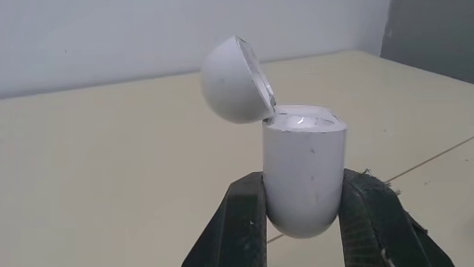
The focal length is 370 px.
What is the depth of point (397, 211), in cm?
7.2
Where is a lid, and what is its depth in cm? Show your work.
Location: (237, 88)
Endpoints: (216, 48), (251, 121)
Span in the image = √((251 - 216)² + (121 - 48)²) = 81 px
Physical span ≈ 1.8 cm
Depth = focal length · physical span / span in the image = 370 · 1.8 / 81 = 8.2 cm
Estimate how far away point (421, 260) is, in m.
0.063
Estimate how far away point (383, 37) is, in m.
0.885
